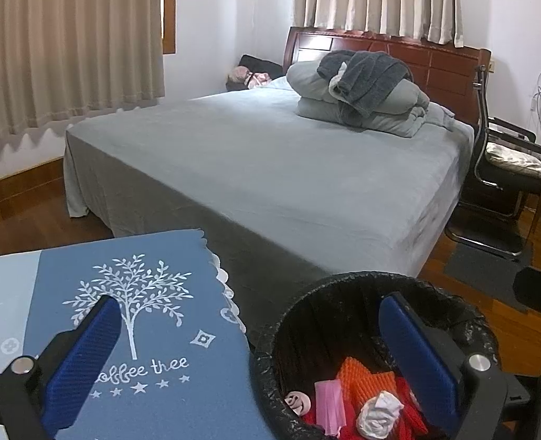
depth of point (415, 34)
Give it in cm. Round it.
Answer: Approximately 193 centimetres.
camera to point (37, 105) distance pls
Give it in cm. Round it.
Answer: Looks like 155 centimetres.
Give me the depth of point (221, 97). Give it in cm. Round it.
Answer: The camera is 210 centimetres from point (221, 97).
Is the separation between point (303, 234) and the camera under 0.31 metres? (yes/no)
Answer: no
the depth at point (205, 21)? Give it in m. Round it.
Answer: Somewhere near 2.44 metres.
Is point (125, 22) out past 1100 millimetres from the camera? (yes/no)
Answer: yes
